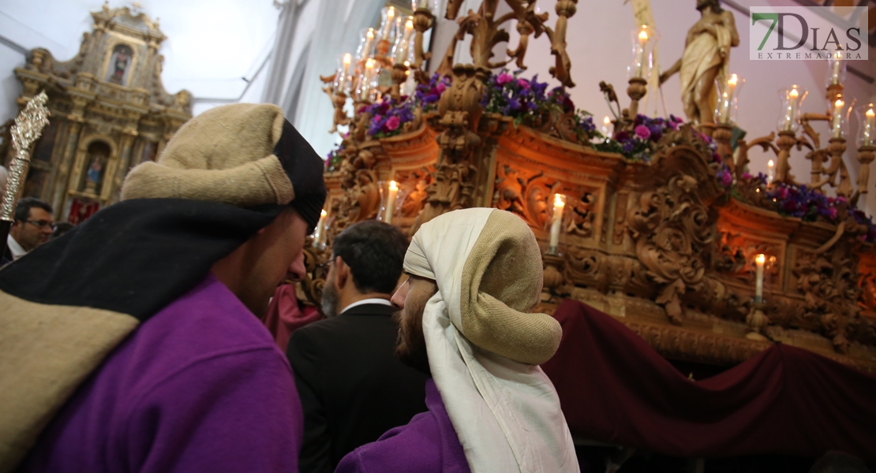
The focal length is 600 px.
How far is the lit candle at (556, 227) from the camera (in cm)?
323.8
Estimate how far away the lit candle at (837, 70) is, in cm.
594.5
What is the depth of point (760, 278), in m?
4.051
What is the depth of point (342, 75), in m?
5.520
